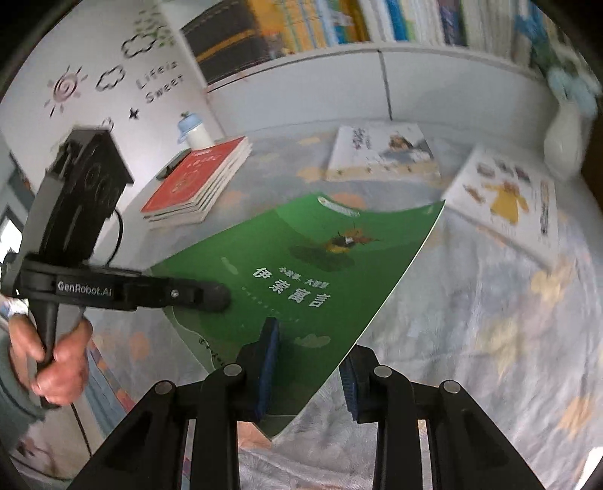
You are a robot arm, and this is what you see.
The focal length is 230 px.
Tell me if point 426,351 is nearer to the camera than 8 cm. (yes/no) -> No.
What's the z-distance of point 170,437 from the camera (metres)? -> I'd estimate 0.047 m.
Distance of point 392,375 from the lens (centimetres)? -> About 7.3 cm from the camera.
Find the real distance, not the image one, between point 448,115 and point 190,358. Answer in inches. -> Just about 23.6 in.
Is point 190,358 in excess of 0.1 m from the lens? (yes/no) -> Yes.
